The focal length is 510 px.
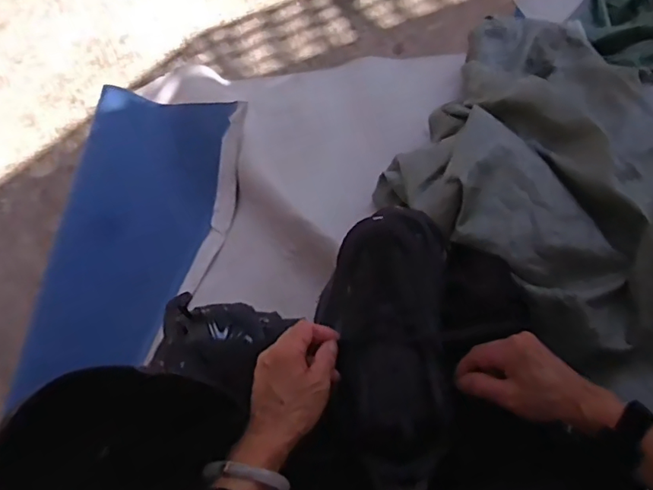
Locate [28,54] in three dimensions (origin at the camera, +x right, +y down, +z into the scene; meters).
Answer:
(-0.720, -0.469, 1.350)

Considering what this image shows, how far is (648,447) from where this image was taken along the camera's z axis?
1.244ft

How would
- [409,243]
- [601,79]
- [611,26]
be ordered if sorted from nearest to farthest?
[409,243], [601,79], [611,26]

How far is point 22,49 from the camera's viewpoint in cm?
135.9

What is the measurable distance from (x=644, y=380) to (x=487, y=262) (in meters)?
0.335

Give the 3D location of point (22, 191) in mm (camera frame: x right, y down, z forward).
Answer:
(-627, -114, 1162)

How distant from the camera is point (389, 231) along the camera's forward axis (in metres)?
0.510

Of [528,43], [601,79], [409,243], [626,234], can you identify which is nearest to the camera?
[409,243]

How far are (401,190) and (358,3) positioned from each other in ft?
2.133

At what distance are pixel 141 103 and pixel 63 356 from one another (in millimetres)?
535

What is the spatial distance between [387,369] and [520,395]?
0.121 meters

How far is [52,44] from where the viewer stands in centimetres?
135.5

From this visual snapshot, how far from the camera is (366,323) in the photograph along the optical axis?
494mm

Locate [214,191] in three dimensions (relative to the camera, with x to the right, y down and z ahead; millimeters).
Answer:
(-224, -111, 1088)

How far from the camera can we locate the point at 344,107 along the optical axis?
1090 millimetres

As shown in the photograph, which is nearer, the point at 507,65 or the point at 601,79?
the point at 601,79

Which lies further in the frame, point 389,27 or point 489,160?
point 389,27

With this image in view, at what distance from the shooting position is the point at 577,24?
3.791 feet

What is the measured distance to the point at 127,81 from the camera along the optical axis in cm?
127.8

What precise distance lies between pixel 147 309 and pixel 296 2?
33.78 inches

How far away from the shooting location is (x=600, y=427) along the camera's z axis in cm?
39.9

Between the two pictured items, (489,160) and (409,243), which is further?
(489,160)

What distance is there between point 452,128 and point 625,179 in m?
0.348
